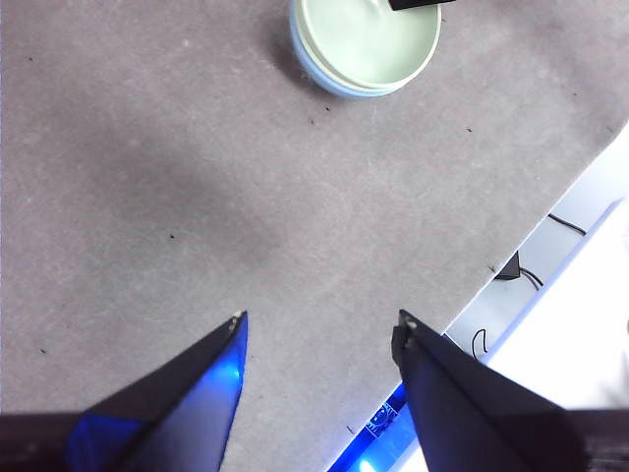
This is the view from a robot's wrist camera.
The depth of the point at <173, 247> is 43.2 cm.
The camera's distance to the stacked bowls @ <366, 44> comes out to 45.1 cm.
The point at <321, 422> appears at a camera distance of 41.2 cm.
